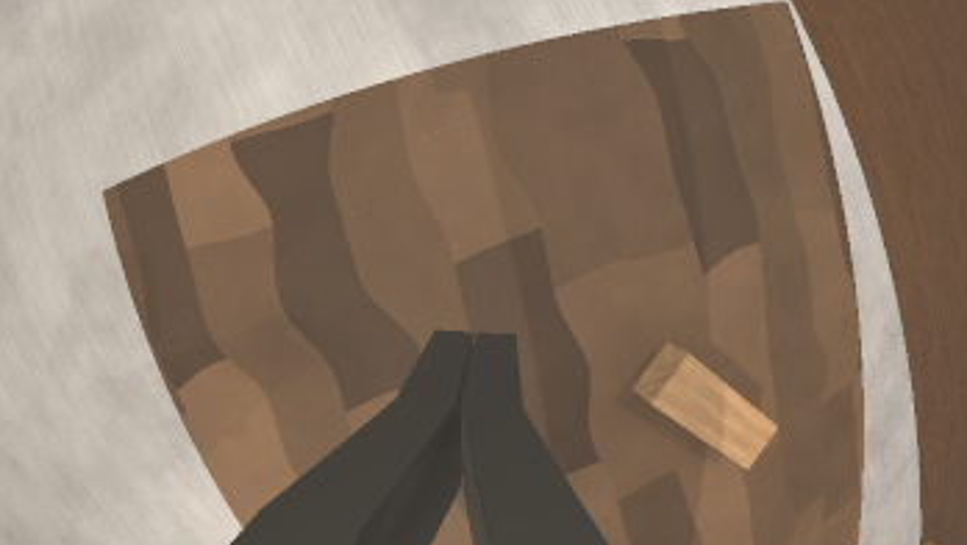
[request] Which direction, left or right, aligns the end effector with the block at 704,404? Use a full sentence.
[reply] Aligning the TCP with the block at 704,404 requires a shift to the right.
[request] In the camera on the hand, the block at 704,404 is how much up or down from the gripper center line? [inches] Use a full sentence.
[reply] To line the gripper up with the block at 704,404 in its own frame, it must move 3.5 inches down.
[request] to reach pixel 426,187 the gripper should move how much each direction in its frame
[inches] Use a full sentence.
[reply] In gripper coordinates, the offset from the fingertips to pixel 426,187 is 1.4 inches to the left, 0.9 inches up and 4.7 inches forward.
[request] How far must the jaws travel forward to reach the level of the block at 704,404? [inches] Use a full sentence.
[reply] In the gripper's forward direction, the gap from the tips to the block at 704,404 measures 4.3 inches.
[request] Are my finger tips less than 7.3 inches off from pixel 843,318? Answer yes or no.
[reply] no
